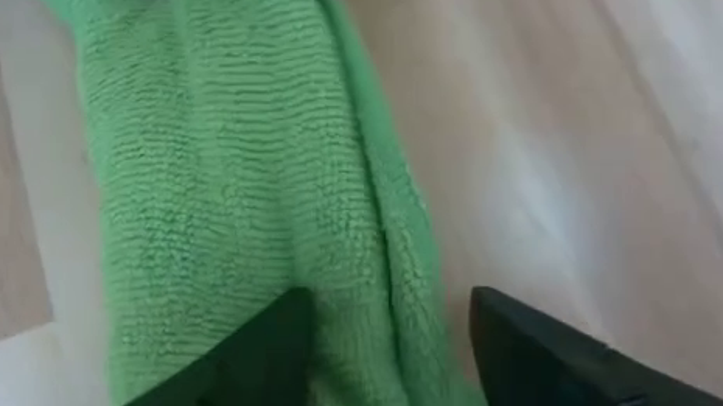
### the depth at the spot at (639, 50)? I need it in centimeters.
about 12.9 cm

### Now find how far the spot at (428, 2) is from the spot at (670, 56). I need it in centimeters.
about 6.2 cm

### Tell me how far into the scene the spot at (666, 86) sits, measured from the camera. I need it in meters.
about 0.127 m

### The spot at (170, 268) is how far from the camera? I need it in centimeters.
about 10.6 cm

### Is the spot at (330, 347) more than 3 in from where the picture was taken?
yep

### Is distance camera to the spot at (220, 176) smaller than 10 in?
yep

